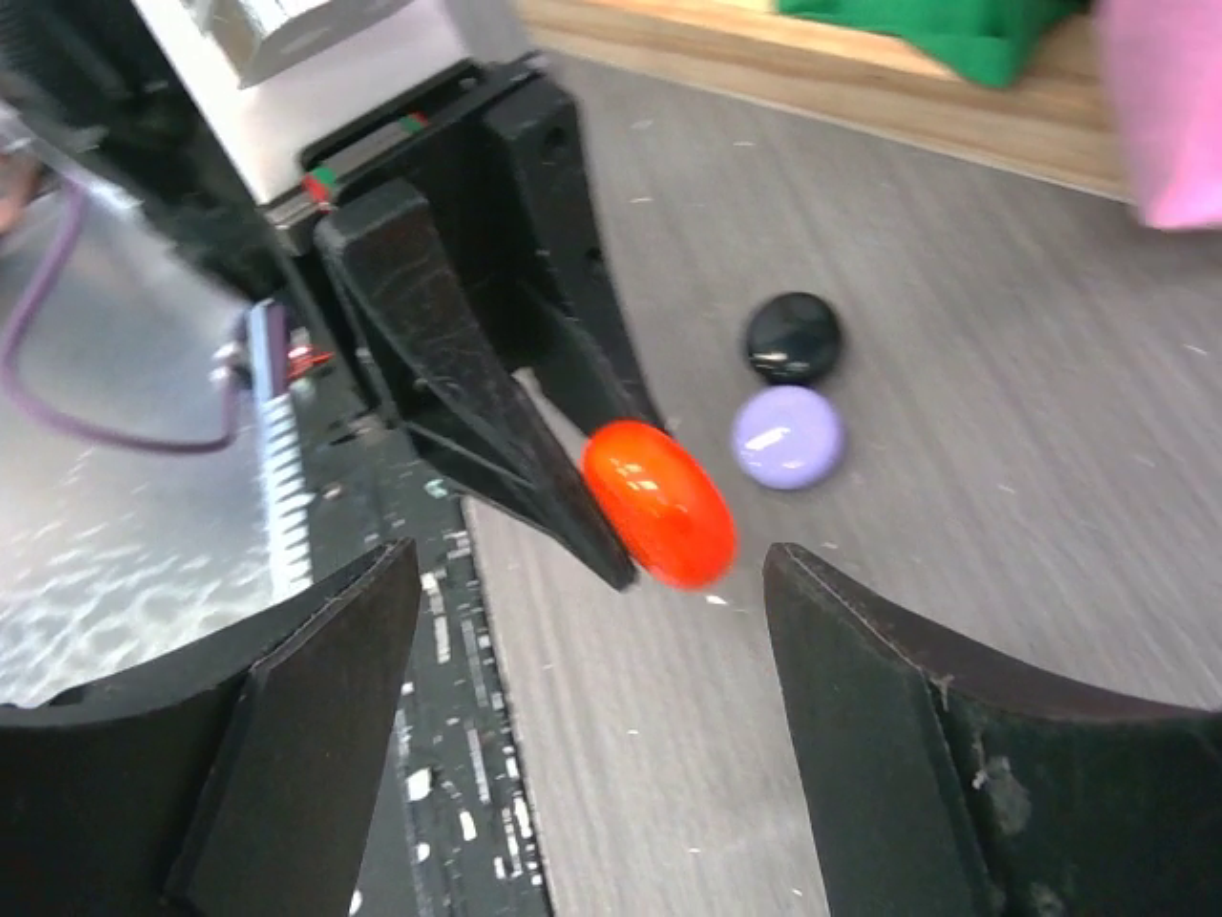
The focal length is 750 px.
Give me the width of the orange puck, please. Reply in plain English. Close to 3 cm.
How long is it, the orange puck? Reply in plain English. I'd say 5 cm.
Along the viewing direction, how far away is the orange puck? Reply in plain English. Around 18 cm.
